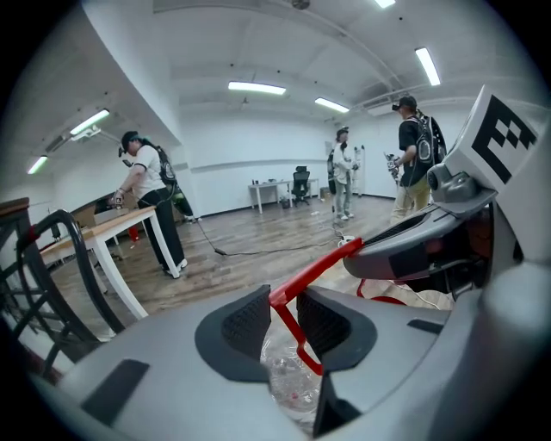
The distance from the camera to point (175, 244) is 4.0 feet.
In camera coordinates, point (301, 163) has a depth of 15.4 feet.
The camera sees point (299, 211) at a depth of 10.8 feet.
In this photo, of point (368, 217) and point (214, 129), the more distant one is point (214, 129).
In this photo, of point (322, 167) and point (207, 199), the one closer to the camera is point (207, 199).
